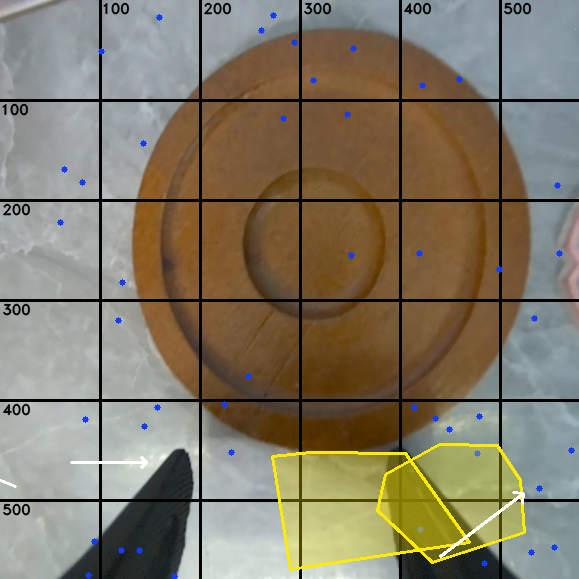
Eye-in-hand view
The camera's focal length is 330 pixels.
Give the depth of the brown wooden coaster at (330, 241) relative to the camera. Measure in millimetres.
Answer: From the lens, the brown wooden coaster at (330, 241) is about 93mm away.
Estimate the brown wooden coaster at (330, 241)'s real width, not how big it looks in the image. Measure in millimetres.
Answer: The breadth of the brown wooden coaster at (330, 241) is about 112mm.
